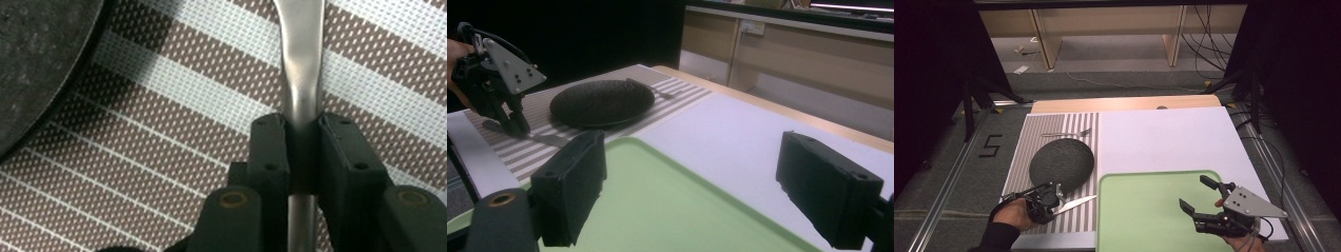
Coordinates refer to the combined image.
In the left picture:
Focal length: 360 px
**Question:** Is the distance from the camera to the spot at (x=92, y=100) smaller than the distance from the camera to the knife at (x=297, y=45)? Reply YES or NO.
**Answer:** NO.

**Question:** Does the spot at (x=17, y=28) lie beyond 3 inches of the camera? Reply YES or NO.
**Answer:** YES.

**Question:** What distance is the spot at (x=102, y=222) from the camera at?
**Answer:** 5.5 inches.

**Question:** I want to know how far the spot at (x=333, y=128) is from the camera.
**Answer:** 3.4 inches.

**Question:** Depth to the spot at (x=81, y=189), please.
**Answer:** 5.4 inches.

